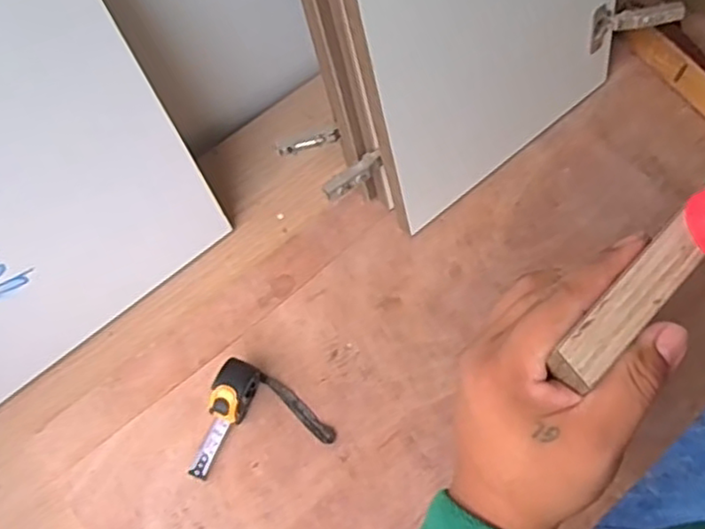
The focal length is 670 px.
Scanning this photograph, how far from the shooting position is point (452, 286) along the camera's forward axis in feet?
2.541

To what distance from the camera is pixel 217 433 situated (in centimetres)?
70.7

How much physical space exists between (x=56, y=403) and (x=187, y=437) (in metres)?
0.148

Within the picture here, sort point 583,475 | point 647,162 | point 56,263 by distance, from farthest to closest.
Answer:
1. point 647,162
2. point 56,263
3. point 583,475

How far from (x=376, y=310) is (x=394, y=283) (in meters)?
0.039

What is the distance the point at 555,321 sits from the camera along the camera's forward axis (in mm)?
282

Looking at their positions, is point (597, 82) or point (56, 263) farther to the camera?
point (597, 82)

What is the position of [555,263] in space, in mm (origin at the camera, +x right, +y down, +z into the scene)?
(238, -2, 784)

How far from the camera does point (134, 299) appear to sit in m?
0.787

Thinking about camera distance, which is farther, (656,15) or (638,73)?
(638,73)

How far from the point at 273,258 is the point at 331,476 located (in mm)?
254

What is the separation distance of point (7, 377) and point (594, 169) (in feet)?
2.362

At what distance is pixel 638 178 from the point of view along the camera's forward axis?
820 millimetres

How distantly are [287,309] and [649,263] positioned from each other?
20.56 inches

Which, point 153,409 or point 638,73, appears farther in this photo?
point 638,73

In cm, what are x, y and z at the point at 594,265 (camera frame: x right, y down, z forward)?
(10.5, 0.1, 29.0)

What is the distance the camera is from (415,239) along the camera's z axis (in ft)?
2.618

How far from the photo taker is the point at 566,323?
0.282 metres

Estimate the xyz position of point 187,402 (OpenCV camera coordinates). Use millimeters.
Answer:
(-177, 148, 729)

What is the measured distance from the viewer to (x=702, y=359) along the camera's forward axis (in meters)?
0.725

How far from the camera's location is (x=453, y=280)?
2.547 ft

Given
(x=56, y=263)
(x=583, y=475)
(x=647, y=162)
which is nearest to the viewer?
(x=583, y=475)

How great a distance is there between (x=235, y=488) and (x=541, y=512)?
1.534ft
